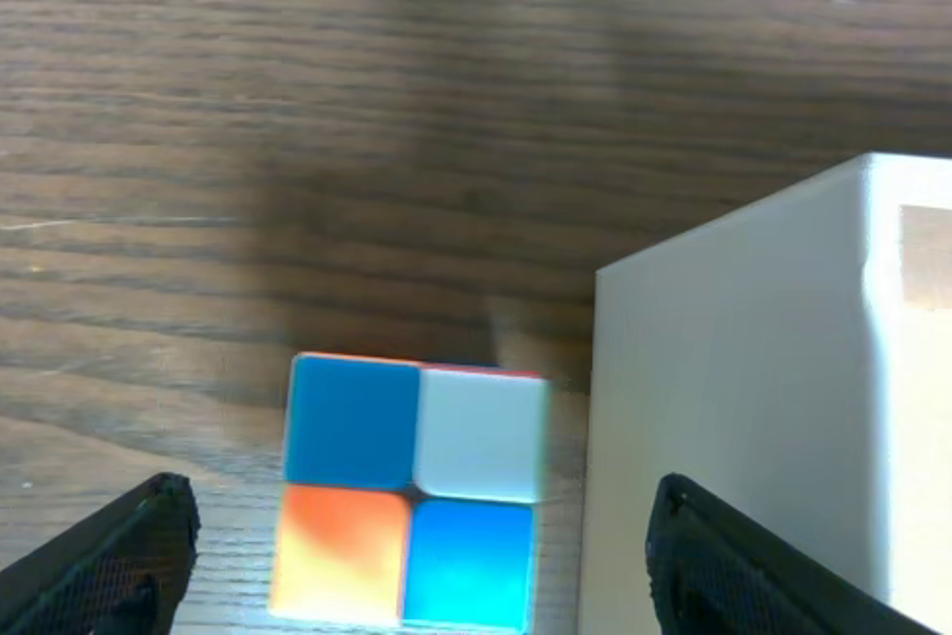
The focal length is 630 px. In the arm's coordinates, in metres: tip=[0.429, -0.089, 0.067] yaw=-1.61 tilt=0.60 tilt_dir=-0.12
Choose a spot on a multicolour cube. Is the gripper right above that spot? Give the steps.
Multicolour cube: at (412, 434)
Spot straight below the gripper: (396, 482)
Offset right in the picture ≈ 0.004 m
Offset up in the picture ≈ 0.009 m
Picture right, in the arm's axes = (cos(yaw), sin(yaw)) = (cos(-1.61), sin(-1.61)) = (-0.039, -0.999)
Picture up, in the arm's axes = (-sin(yaw), cos(yaw)) = (0.999, -0.039)
Move = offset right × picture right + offset up × picture up = 0.004 × (-0.039, -0.999) + 0.009 × (0.999, -0.039) = (0.009, -0.004) m
New position = tip + move = (0.429, -0.089) + (0.009, -0.004) = (0.438, -0.093) m
Length of the move = √(0.009² + (-0.004)²) = 0.010 m
Lined up (within 0.02 m)? 0.010 < 0.02, so yes
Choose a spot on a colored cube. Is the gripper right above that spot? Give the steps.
Colored cube: at (342, 531)
Spot straight below the gripper: (396, 482)
Offset right in the picture ≈ -0.010 m
Offset up in the picture ≈ -0.009 m
Picture right, in the arm's axes = (cos(yaw), sin(yaw)) = (cos(-1.61), sin(-1.61)) = (-0.039, -0.999)
Picture up, in the arm's axes = (-sin(yaw), cos(yaw)) = (0.999, -0.039)
Move = offset right × picture right + offset up × picture up = -0.010 × (-0.039, -0.999) + (-0.009) × (0.999, -0.039) = (-0.009, 0.010) m
New position = tip + move = (0.429, -0.089) + (-0.009, 0.010) = (0.420, -0.079) m
Length of the move = √((-0.009)² + 0.010²) = 0.013 m
Lined up (within 0.02 m)? 0.013 < 0.02, so yes
